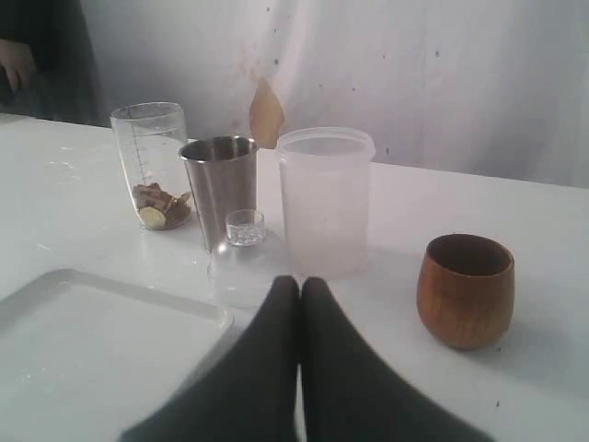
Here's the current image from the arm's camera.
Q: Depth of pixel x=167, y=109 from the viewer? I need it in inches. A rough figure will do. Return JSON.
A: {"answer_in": 22}
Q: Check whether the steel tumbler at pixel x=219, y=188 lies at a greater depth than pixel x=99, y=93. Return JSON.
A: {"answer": false}
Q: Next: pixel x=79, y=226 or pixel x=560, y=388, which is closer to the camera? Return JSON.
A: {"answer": "pixel x=560, y=388"}
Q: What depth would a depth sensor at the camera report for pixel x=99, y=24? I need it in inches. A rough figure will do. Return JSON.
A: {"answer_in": 45}
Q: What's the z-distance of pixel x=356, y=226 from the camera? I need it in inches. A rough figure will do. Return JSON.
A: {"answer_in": 19}
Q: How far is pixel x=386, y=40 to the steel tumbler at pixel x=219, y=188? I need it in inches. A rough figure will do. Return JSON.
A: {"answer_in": 20}
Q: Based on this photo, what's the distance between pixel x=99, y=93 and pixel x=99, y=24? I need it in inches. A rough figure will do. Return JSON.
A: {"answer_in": 7}
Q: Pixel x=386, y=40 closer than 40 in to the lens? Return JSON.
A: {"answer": true}
